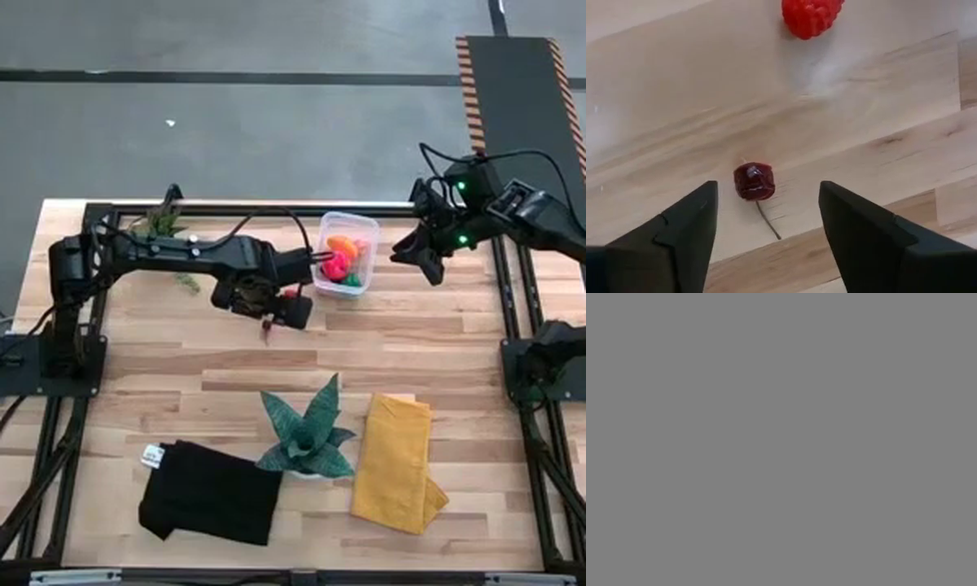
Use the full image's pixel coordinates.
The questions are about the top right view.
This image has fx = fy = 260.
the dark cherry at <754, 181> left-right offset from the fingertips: Left: 0.8 cm
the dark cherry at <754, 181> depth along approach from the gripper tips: 1.8 cm
